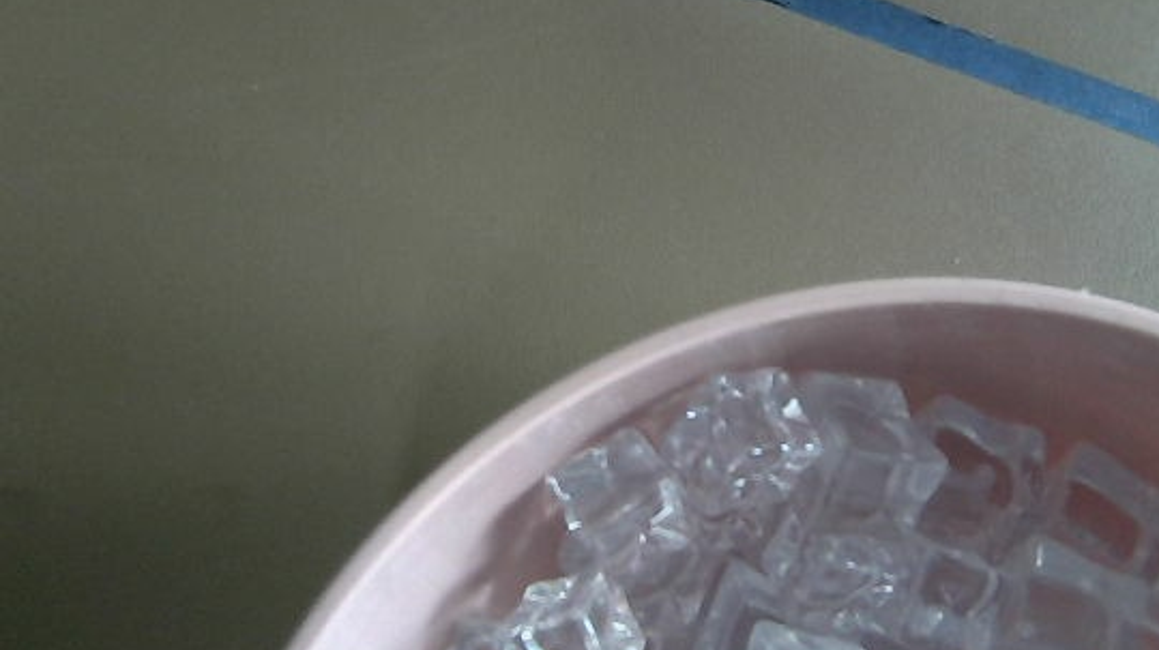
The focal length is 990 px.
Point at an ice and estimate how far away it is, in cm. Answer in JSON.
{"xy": [1108, 513], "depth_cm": 18.6}
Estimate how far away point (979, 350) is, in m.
0.161
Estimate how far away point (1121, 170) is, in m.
0.237
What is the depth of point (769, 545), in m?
0.180
